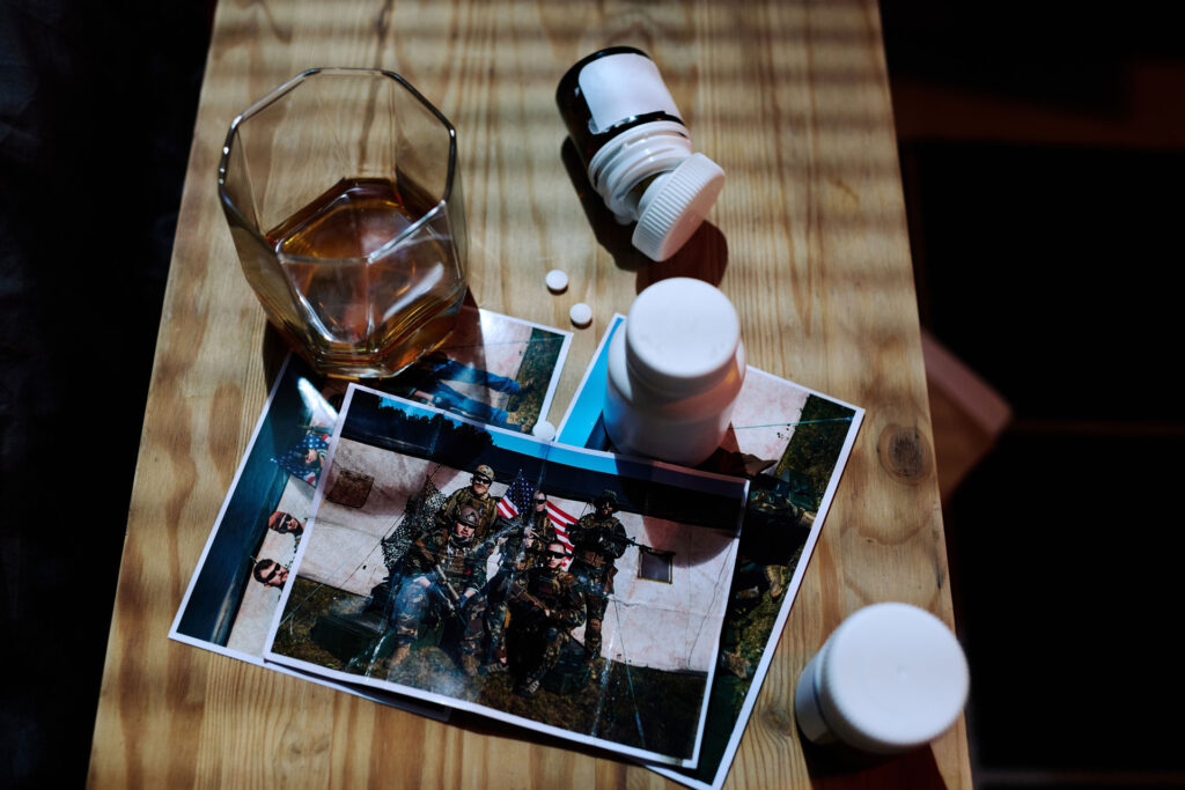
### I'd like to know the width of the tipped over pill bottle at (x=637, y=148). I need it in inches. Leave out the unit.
1.5

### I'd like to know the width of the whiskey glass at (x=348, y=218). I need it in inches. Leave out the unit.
3.3

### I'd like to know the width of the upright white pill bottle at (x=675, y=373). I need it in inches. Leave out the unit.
1.6

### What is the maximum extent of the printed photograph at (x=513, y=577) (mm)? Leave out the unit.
146

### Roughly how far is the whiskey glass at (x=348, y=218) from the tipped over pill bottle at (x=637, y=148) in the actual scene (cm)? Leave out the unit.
11.0

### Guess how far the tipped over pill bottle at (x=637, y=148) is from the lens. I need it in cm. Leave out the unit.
39.0

